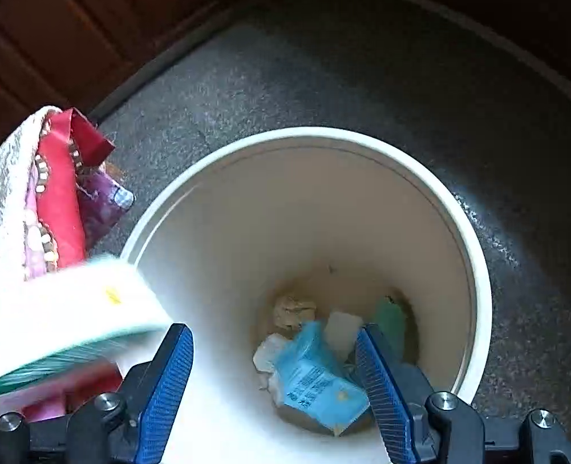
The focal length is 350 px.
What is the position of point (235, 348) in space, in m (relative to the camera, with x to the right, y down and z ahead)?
(-0.057, 0.135, 0.387)

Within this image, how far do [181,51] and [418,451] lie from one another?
1490 mm

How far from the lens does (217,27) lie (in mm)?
1251

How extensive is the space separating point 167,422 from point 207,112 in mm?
1090

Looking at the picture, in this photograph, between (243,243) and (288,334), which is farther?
(288,334)

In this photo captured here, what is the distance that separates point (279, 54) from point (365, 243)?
960mm

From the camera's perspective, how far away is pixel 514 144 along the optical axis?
0.680m

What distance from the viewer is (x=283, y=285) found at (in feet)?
1.372

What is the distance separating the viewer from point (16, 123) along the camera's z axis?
3.319 ft

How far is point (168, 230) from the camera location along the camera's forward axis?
0.943ft

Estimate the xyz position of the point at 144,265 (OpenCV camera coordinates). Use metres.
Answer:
(-0.118, 0.027, 0.276)

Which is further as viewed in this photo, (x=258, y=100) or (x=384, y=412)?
(x=258, y=100)

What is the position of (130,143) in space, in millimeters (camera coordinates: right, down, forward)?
(-543, -317, 1129)

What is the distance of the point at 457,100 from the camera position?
78.0 centimetres

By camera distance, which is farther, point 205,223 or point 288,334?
point 288,334

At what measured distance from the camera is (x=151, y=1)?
1.019 m

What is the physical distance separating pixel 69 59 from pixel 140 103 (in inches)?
13.63

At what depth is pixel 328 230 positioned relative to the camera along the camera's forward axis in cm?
34.4

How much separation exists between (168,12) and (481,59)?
109.7 centimetres

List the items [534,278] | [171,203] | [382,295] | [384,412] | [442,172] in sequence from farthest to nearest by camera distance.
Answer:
[442,172] → [534,278] → [382,295] → [171,203] → [384,412]

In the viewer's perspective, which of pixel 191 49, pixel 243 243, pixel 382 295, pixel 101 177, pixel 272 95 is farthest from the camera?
pixel 191 49

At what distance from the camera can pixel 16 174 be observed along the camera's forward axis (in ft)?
0.758

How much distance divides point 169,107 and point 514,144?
3.553 ft
